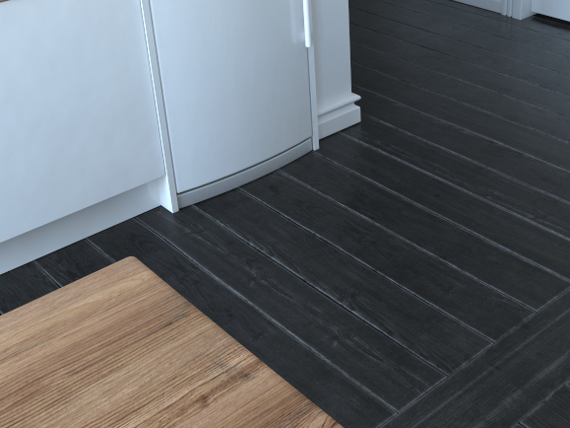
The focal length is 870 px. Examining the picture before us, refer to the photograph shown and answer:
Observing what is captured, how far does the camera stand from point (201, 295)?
2.46 meters

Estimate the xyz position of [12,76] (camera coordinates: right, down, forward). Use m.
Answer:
(-0.72, -0.37, 2.33)

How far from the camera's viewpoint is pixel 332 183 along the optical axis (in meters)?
2.94

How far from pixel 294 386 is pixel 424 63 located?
2068mm

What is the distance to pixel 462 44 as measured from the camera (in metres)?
3.95

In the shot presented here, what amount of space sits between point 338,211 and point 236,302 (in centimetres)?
53

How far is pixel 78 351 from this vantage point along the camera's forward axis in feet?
3.86

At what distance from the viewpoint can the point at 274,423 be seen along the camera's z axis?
1.04 m

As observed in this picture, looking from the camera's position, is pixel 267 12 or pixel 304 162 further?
pixel 304 162

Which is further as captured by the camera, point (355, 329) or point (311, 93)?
point (311, 93)

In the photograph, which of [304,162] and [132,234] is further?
[304,162]

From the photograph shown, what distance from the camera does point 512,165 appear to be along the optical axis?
296cm

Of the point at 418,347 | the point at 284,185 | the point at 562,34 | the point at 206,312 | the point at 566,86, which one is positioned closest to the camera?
the point at 418,347

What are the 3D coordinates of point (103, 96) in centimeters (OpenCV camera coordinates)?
(-52, -34, 252)

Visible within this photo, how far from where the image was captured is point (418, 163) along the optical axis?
3015mm

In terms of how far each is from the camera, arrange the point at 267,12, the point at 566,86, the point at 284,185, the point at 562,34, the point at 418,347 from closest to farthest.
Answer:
the point at 418,347
the point at 267,12
the point at 284,185
the point at 566,86
the point at 562,34

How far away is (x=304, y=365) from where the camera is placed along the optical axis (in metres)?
2.18

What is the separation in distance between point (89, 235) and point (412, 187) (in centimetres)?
105

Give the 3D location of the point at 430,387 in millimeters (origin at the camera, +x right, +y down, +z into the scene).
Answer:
(348, 410, 2084)

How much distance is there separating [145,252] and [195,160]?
35cm

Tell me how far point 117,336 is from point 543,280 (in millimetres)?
1528

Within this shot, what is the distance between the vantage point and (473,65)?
3.74 m

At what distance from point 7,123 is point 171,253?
24.0 inches
